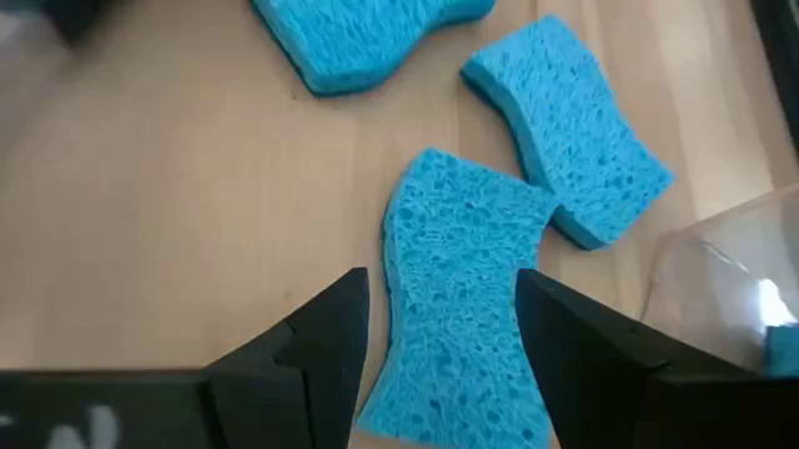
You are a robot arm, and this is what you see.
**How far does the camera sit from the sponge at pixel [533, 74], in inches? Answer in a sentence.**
The distance between the lens and the sponge at pixel [533, 74] is 7.6 inches.

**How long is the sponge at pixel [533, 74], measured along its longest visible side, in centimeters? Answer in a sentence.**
The maximum extent of the sponge at pixel [533, 74] is roughly 10.6 centimeters.

